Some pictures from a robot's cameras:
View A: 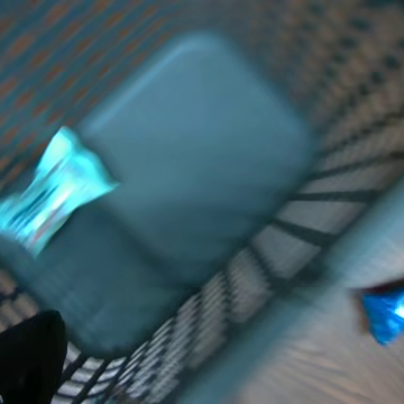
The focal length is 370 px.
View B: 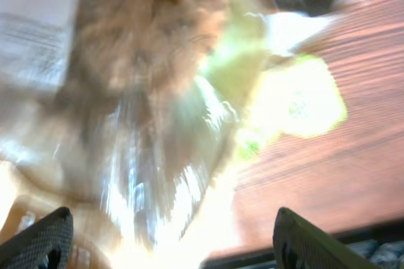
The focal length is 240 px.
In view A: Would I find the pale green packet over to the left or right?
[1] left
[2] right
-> [1] left
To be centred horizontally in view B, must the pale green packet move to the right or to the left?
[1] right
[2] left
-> [2] left
